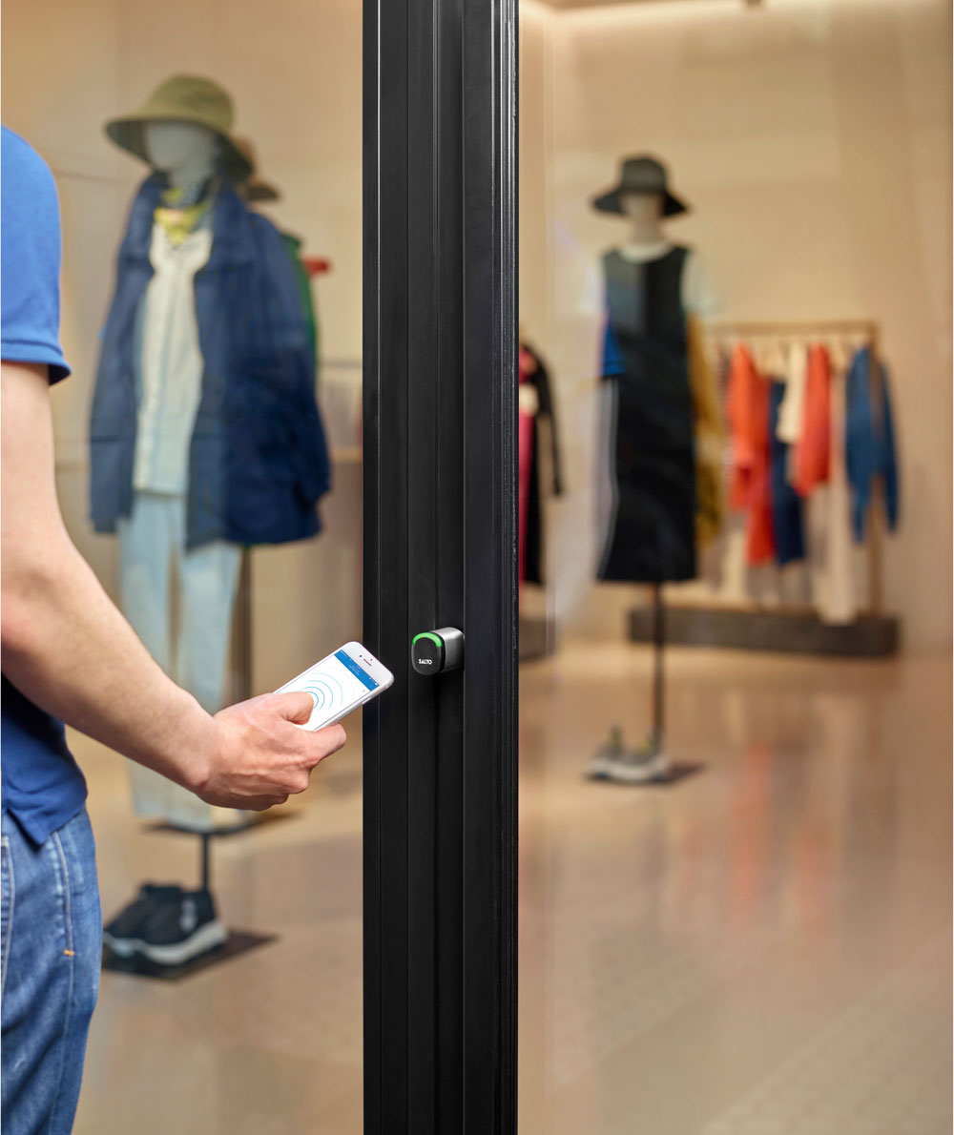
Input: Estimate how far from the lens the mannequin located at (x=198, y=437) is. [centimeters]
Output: ~458.5 centimeters.
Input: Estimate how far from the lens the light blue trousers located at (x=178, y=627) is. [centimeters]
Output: ~444.6 centimeters.
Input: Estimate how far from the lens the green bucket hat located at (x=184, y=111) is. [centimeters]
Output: ~449.6 centimeters.
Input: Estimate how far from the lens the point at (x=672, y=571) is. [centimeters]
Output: ~568.2 centimeters.
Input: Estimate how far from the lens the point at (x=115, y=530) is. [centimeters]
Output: ~436.1 centimeters.
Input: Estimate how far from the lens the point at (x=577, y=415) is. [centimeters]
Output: ~544.5 centimeters.
